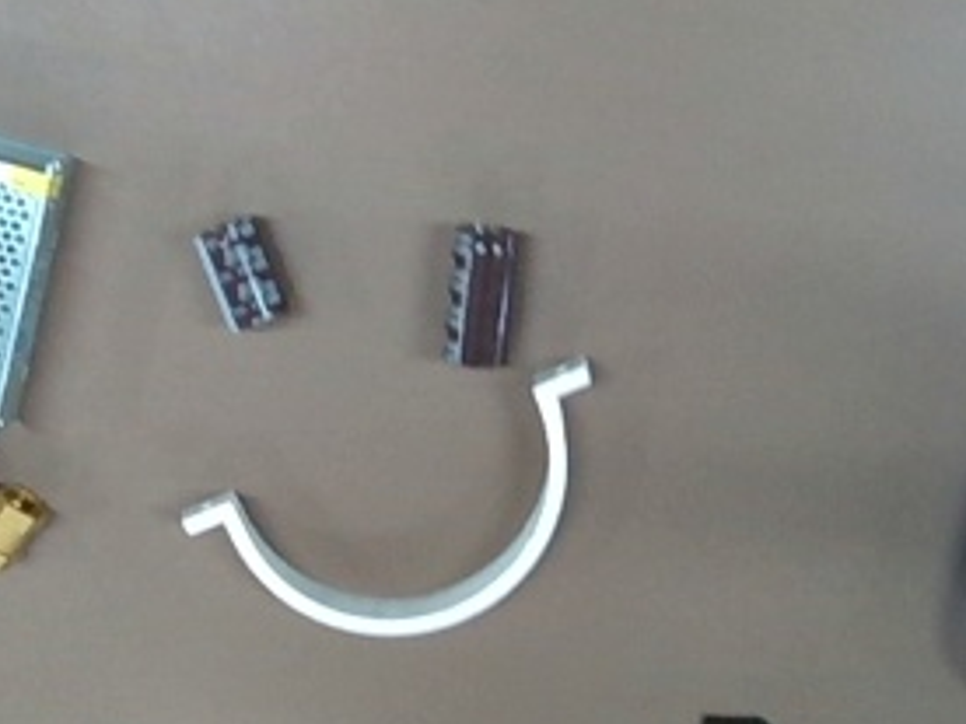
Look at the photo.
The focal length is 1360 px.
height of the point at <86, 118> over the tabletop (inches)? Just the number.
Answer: 0.0
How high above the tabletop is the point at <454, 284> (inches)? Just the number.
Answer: 0.7
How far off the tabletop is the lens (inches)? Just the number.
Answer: 24.4
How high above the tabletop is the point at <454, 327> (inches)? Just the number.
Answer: 0.9
